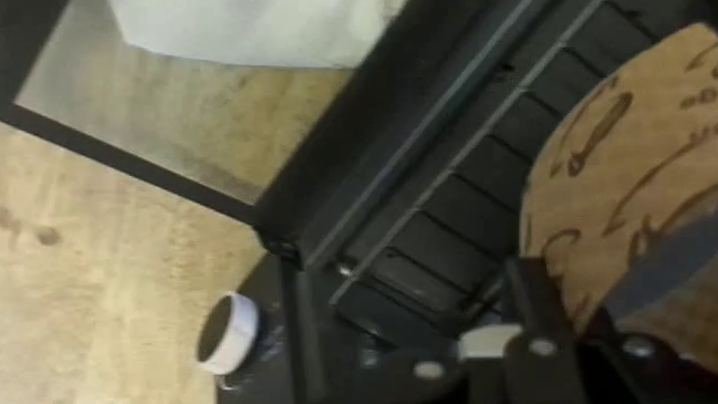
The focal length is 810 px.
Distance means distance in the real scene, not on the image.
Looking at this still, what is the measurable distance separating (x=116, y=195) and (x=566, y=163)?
345mm

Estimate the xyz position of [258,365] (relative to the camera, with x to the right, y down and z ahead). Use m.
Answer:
(-0.049, 0.081, 0.401)

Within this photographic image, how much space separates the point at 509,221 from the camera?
37.3cm

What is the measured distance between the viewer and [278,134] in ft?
1.452

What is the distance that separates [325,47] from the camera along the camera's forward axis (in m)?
0.399

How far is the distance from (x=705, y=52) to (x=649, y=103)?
14 millimetres

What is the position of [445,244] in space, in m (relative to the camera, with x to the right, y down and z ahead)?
(0.041, 0.020, 0.379)

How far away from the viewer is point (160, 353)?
0.523 m

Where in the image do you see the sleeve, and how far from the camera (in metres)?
(654, 126), 0.146 metres

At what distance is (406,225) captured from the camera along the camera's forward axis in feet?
1.220

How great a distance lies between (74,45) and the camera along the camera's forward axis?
41.1cm

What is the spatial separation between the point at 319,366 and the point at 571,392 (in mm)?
266

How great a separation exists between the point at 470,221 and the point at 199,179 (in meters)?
0.164

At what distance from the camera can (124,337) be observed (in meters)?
0.515

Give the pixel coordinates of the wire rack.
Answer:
[461,211]

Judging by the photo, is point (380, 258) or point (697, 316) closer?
point (697, 316)

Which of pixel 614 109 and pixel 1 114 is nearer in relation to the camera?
pixel 614 109

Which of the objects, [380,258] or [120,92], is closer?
[380,258]

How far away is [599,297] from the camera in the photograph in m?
0.136
